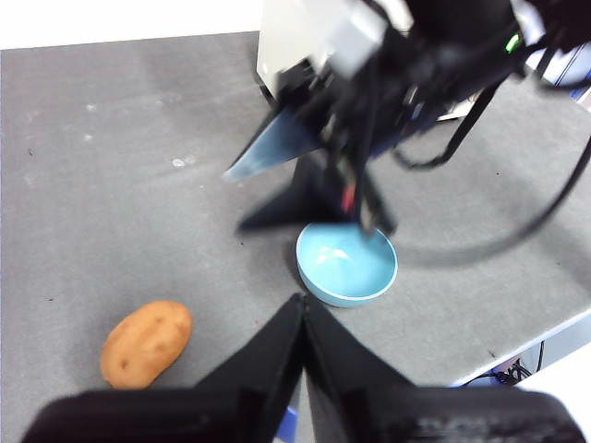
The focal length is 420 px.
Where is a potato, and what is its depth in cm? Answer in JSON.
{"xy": [146, 343], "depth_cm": 38.4}
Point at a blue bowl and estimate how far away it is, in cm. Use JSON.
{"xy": [345, 263], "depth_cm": 53.7}
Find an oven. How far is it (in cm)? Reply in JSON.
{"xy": [285, 41], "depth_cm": 62.3}
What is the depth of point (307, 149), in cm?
31.6
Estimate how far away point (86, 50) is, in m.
0.76
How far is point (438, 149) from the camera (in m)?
0.73
